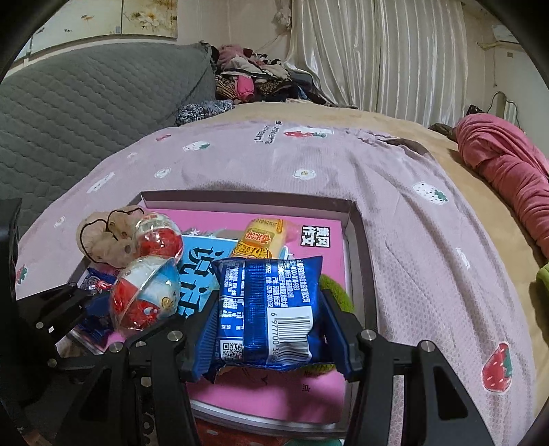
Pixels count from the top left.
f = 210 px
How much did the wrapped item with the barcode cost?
The photo doesn't show a price for it, so I can't tell.
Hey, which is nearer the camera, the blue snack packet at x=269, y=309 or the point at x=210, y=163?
the blue snack packet at x=269, y=309
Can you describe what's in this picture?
A black gripper holds a shiny blue packet over a pink-bottomed tray of wrapped items on a bed, with a heap of clothes and pale curtains behind.
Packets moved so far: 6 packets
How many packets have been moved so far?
So far, 6 packets have been moved.
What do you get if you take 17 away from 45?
It's 28.
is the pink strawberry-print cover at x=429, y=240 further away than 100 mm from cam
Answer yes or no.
yes
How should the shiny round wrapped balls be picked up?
Close on them gently around the middle, since they could roll away or get dented.
